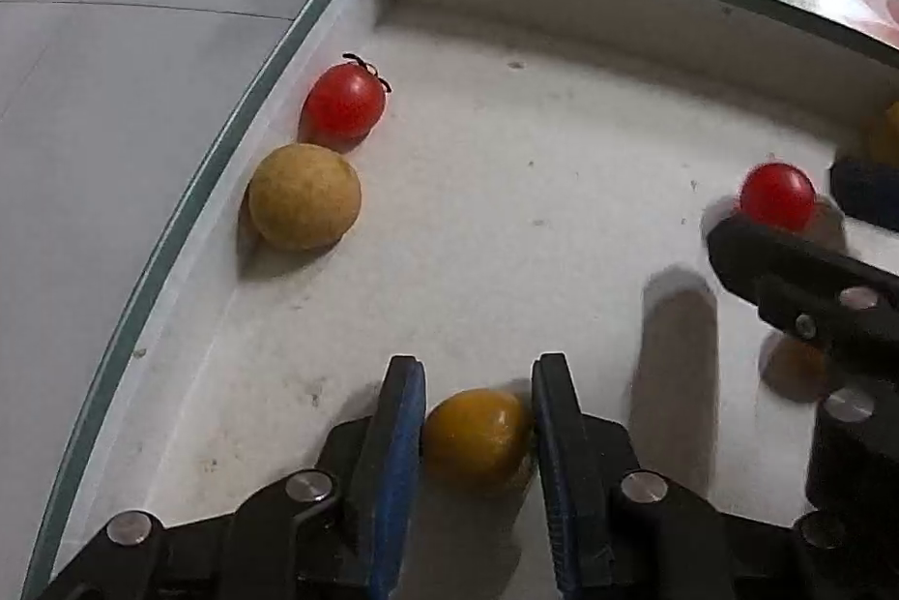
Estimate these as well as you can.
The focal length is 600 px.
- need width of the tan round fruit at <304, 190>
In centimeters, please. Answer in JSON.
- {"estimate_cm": 2.7}
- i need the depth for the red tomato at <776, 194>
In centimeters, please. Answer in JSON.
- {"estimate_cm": 13.5}
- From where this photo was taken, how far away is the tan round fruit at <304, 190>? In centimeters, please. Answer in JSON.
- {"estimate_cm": 12.9}
